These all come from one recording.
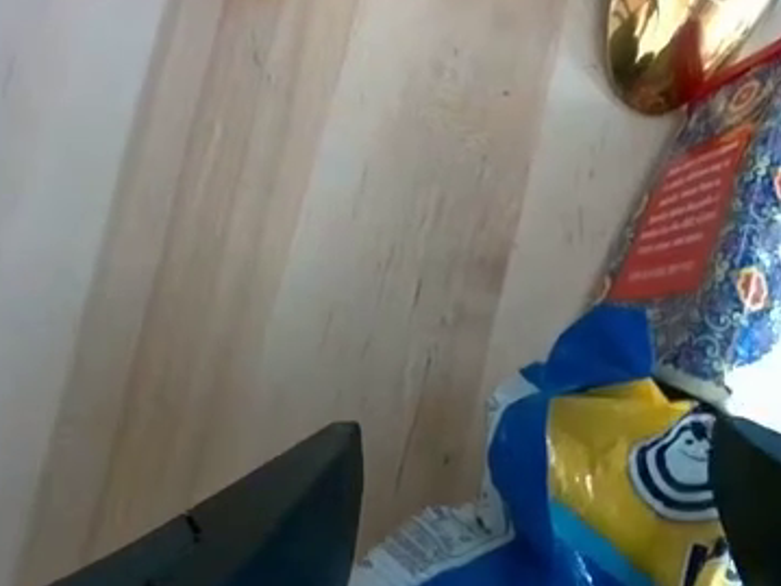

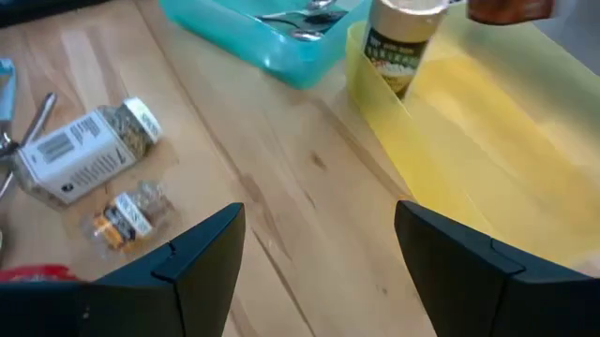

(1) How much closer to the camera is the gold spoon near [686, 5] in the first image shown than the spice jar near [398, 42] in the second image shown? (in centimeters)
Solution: 8.8 centimetres
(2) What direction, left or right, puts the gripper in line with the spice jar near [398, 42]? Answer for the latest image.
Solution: right
